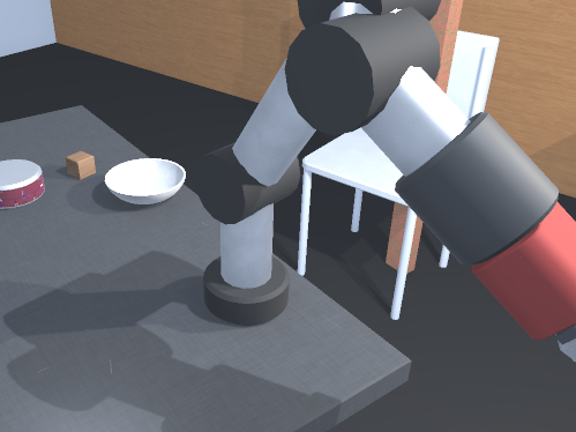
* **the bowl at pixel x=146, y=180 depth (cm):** 86.2
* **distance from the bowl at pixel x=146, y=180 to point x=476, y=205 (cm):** 58.4
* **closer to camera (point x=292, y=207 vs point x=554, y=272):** point x=554, y=272
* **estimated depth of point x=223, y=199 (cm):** 55.8
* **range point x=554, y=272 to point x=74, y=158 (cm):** 68.4
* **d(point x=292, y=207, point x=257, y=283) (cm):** 208.1
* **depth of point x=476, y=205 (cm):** 36.8
